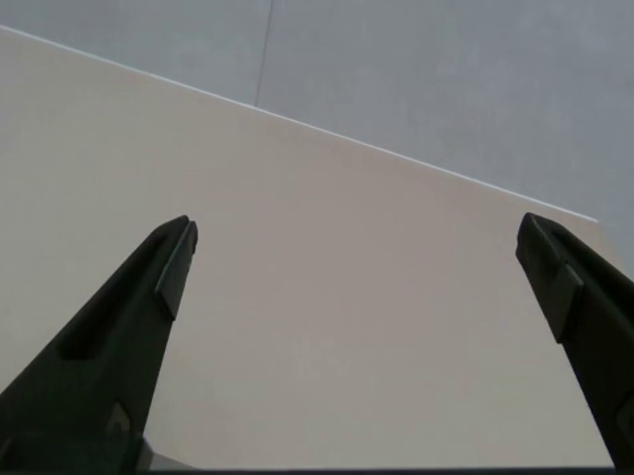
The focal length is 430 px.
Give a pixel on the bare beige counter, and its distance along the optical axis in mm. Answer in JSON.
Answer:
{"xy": [344, 276], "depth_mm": 397}

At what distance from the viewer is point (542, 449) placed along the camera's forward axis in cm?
31.5

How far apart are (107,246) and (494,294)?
357 mm

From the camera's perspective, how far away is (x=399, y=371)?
33.8 centimetres

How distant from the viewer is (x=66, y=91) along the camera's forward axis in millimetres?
520

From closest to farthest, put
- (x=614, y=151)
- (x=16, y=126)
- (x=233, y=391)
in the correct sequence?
(x=233, y=391)
(x=16, y=126)
(x=614, y=151)

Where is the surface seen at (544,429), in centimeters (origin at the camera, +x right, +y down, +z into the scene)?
(17.5, 14.8, 32.7)

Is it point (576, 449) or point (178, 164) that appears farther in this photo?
point (178, 164)

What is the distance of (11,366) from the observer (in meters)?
0.288

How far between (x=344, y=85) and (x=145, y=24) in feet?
1.008

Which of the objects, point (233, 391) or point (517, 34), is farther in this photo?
point (517, 34)

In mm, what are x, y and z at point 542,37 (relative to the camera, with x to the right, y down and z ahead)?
(307, -273, 577)

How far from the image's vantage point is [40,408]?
6.2 centimetres

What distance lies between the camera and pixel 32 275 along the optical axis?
33.6 cm

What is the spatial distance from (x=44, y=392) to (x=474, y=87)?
0.684 m

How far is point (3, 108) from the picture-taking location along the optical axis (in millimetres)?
472

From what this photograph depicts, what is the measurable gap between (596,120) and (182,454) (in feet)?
2.247

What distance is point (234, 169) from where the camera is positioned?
474 mm
